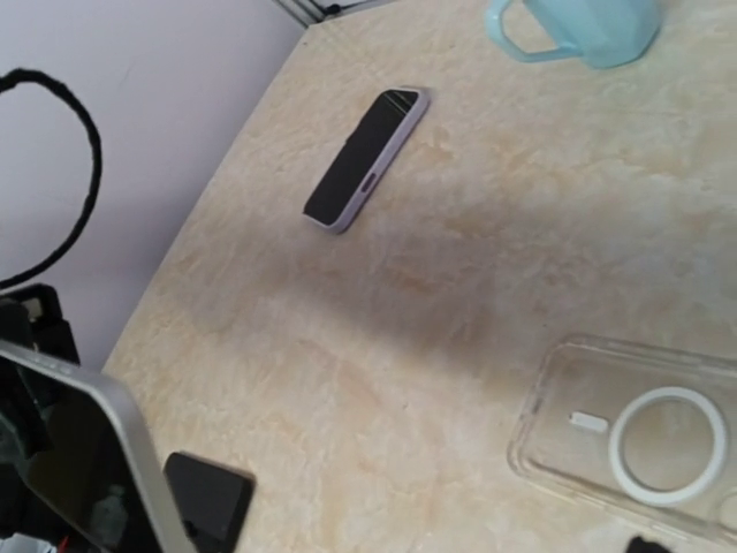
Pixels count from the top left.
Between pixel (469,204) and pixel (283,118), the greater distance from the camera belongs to pixel (283,118).
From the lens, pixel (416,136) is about 20.0in away.
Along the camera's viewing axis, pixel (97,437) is 5.7in out.
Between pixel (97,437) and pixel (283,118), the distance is 25.7in.
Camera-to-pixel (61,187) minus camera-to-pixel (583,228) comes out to 16.9in.
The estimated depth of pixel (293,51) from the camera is 36.2in.
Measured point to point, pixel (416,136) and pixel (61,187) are 21.1in apart.
